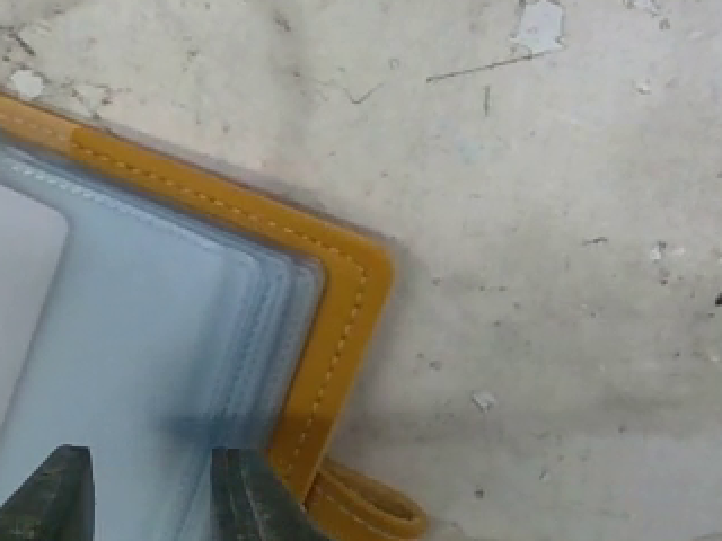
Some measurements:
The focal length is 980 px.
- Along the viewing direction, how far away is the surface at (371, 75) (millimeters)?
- 153 mm
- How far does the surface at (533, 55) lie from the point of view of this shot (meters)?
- 0.149 m
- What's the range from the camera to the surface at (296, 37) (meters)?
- 0.154 m
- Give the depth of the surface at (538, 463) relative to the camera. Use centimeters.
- 16.6 cm
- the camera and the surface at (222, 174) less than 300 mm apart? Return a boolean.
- true
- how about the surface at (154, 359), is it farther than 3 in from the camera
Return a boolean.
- true
